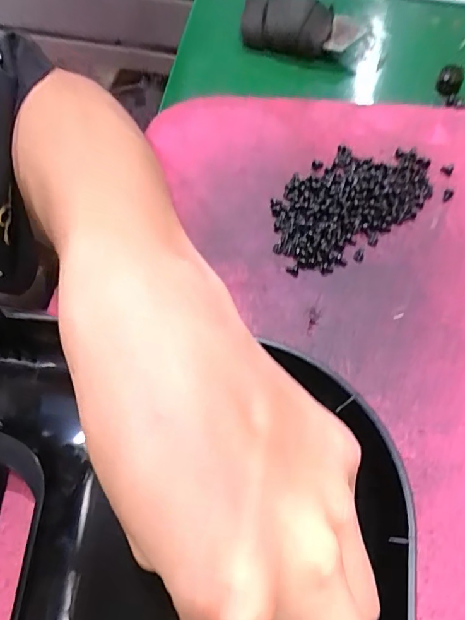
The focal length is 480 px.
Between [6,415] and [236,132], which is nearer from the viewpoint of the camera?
[6,415]

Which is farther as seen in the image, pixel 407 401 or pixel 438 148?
pixel 438 148

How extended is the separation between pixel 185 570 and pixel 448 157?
0.880 ft

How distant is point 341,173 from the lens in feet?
0.928

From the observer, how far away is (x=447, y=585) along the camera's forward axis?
184mm

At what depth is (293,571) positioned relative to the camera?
0.109m

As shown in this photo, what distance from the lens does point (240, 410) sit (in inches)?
5.01

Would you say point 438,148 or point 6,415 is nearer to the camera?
point 6,415

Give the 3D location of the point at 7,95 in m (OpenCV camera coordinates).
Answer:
(-0.106, -0.094, 0.255)

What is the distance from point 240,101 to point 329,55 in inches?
2.76

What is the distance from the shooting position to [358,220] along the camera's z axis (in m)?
0.269

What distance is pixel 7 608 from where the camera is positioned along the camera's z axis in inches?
6.91

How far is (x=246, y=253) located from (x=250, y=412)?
0.149 meters

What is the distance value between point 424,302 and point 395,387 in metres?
0.047

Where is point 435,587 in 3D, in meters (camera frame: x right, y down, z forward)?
(0.086, 0.117, 0.183)

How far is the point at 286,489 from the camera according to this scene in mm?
119

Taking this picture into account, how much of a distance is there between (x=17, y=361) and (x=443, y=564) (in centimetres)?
20.8

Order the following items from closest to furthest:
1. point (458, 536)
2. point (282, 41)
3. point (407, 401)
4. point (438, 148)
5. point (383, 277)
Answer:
point (458, 536)
point (407, 401)
point (383, 277)
point (438, 148)
point (282, 41)

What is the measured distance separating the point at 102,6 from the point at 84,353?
0.386m

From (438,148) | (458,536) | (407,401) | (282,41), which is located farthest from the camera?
(282,41)

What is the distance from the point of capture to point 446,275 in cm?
25.8

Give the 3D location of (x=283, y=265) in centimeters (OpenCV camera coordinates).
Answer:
(2.6, -1.8, 26.1)

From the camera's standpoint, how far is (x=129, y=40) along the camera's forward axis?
453mm
